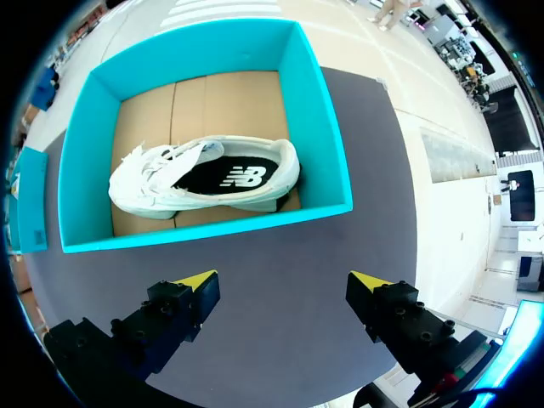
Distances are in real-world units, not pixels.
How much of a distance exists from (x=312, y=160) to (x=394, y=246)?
28.9cm

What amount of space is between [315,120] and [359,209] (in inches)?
7.83

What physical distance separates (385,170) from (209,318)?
464mm

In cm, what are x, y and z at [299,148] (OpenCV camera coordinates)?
(2.4, -9.2, 26.1)

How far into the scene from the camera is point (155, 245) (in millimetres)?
242

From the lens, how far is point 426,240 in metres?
1.37

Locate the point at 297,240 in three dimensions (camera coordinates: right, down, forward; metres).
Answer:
(0.024, 0.053, 0.294)

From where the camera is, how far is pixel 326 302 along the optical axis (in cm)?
30.5

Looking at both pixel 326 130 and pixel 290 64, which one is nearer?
pixel 326 130

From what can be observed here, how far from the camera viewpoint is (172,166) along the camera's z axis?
14.6 cm

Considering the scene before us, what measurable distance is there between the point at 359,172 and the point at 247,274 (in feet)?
0.92

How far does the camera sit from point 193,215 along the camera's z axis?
25.6cm

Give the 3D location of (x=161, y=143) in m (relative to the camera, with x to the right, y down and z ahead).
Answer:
(-0.212, -0.114, 0.242)

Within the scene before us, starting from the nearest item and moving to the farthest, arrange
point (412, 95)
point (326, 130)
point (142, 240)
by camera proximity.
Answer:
point (142, 240) < point (326, 130) < point (412, 95)

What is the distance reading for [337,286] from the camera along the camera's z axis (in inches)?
12.22

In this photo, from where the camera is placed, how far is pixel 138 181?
0.15m

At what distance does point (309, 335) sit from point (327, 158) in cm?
33.2

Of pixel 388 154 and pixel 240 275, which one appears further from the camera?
pixel 388 154

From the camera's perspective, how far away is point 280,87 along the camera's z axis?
0.29 metres

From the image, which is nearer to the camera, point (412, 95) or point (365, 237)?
point (365, 237)

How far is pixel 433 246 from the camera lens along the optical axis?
1403mm

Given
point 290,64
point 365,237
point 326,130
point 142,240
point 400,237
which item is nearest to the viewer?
point 142,240

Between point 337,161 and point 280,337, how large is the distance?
32.3 centimetres
